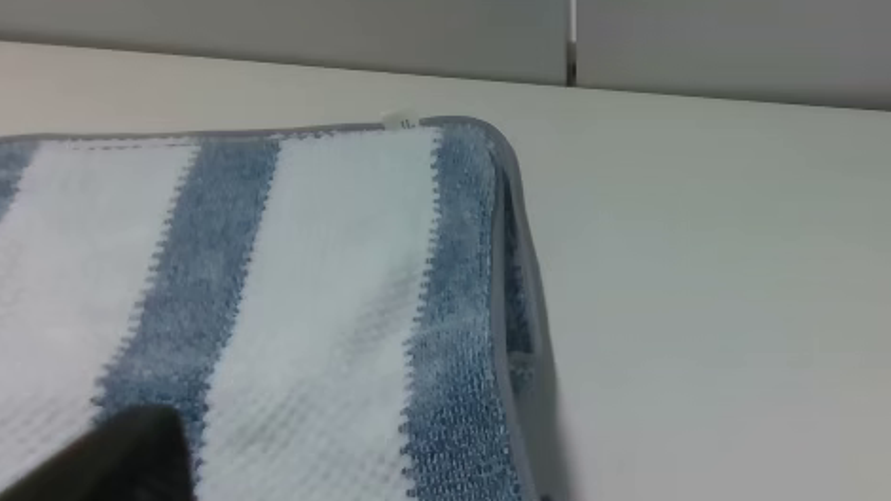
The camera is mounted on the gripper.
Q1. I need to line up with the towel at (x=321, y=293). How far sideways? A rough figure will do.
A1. 12 cm left, more or less.

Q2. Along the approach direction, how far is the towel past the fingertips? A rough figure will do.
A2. Still 37 cm.

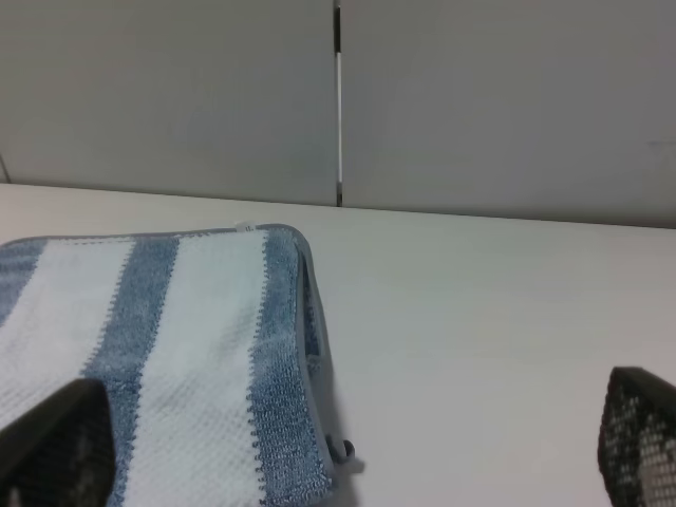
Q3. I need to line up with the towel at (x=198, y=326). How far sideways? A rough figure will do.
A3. 11 cm left, more or less.

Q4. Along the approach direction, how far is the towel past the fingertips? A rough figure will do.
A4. Still 37 cm.

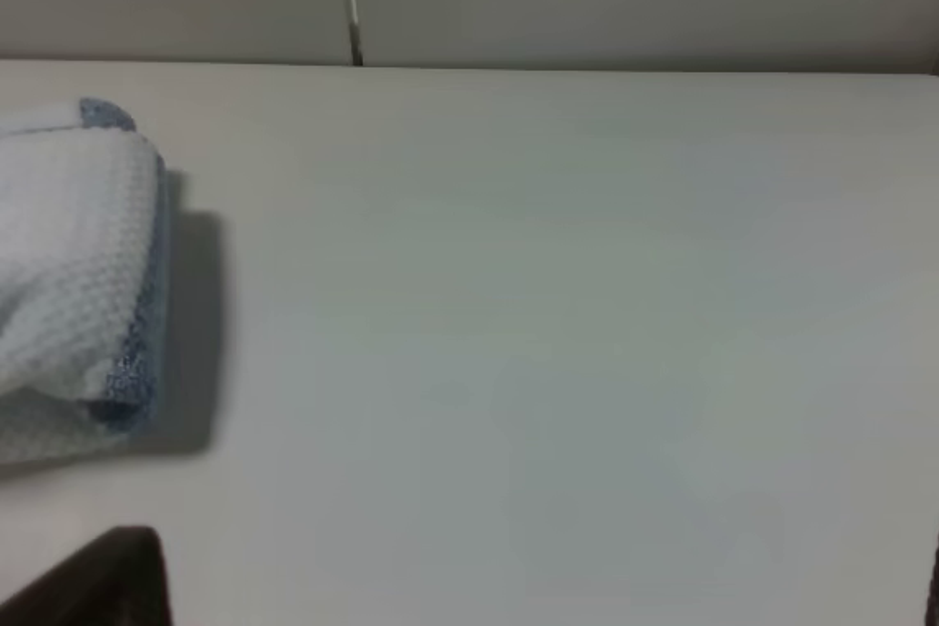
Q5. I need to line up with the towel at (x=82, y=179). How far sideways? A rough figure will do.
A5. 20 cm left, more or less.

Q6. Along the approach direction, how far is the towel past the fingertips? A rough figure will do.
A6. Still 37 cm.

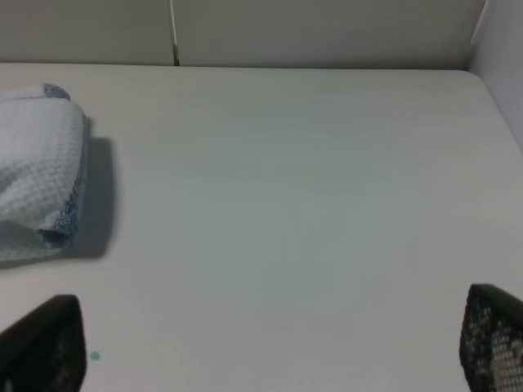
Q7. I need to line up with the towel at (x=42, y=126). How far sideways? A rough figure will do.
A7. 20 cm left, more or less.

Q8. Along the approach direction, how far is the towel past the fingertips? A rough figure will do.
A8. Still 36 cm.

